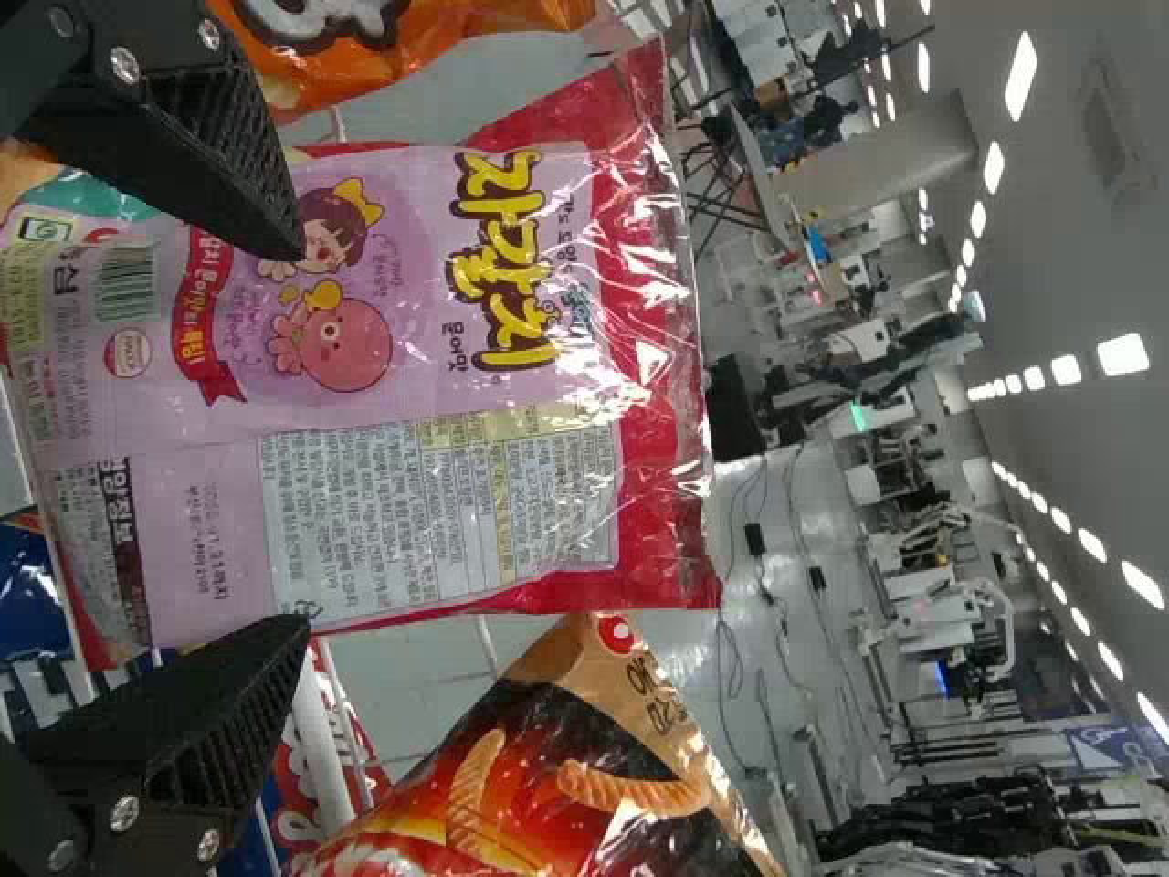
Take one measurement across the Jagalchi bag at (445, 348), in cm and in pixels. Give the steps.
Actual size ≈ 20.8 cm
Edges: (12, 392), (697, 323)
Size in the image = √((697 - 12)² + (392 - 323)²) = 688 px
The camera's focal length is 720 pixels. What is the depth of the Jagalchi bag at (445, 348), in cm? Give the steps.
Depth = focal length · actual size / size in the image = 720 · 20.8 / 688 = 21.8 cm
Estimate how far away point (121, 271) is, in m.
0.206
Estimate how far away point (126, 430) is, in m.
0.204
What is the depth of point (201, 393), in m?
0.205
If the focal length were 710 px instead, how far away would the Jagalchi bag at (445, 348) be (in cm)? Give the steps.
Depth = focal length · actual size / size in the image = 710 · 20.8 / 688 = 21.5 cm
